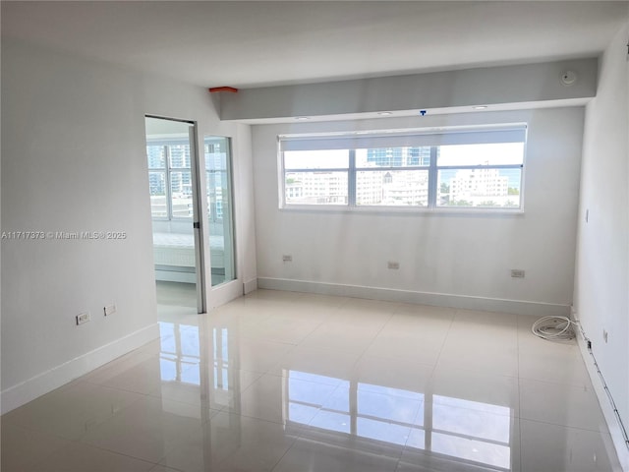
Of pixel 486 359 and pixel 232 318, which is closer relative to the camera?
pixel 486 359

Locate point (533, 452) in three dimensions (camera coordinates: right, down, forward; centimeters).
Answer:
(119, 118, 253)

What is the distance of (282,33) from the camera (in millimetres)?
2947

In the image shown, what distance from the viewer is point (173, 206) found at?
6.60 metres

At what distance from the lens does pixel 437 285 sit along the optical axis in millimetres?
5309

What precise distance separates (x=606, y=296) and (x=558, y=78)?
1887 millimetres

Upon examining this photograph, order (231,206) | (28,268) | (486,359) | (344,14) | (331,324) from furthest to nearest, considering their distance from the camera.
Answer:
(231,206) > (331,324) > (486,359) > (28,268) > (344,14)

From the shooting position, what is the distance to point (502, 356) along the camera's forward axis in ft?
12.7

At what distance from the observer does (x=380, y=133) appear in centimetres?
535

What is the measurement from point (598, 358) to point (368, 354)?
1691mm

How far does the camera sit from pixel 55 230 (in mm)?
3336

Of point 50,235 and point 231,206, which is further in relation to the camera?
point 231,206

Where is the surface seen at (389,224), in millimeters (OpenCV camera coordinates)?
(880, -132, 5441)

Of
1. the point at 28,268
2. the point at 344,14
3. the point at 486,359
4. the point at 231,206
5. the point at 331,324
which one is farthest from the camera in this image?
the point at 231,206

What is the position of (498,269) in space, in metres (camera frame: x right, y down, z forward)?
(1.99, 0.37, 5.01)

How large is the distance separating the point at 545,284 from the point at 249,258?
11.3ft

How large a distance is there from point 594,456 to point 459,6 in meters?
2.52

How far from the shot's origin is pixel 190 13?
253cm

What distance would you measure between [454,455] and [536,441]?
516 mm

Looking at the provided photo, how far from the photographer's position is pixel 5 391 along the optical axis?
3.00m

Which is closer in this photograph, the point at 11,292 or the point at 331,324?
the point at 11,292

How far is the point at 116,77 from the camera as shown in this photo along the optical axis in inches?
150

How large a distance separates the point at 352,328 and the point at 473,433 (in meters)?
1.93
